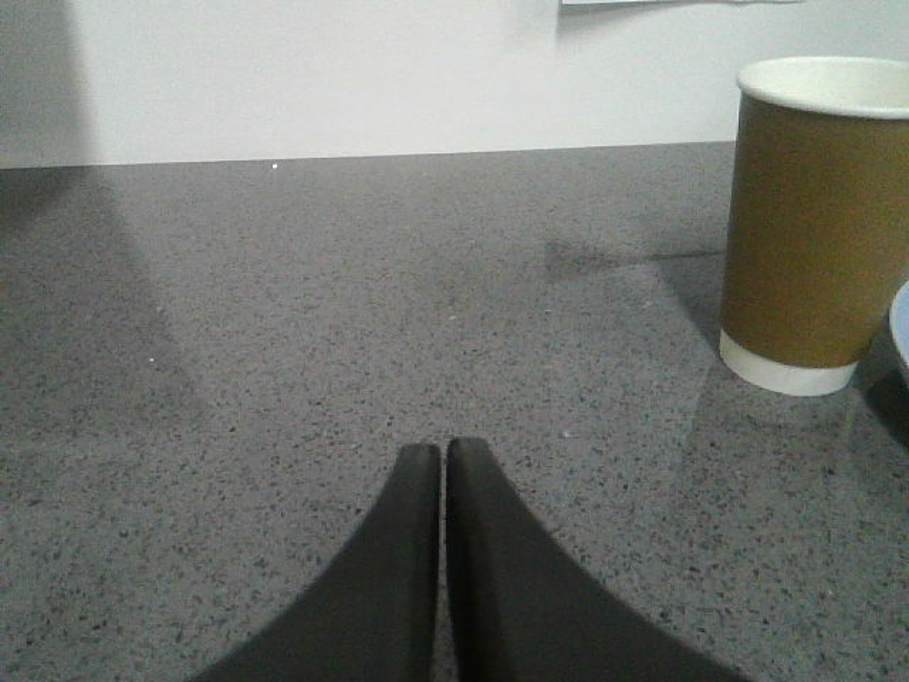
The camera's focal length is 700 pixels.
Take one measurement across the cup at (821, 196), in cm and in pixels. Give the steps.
Physical span ≈ 14.1 cm
Edges: (806, 395), (832, 57)
Span in pixels = √((832 - 806)² + (395 - 57)²) = 339 px
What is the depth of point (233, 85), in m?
0.58
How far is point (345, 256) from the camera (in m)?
0.43
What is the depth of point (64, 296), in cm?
40.6
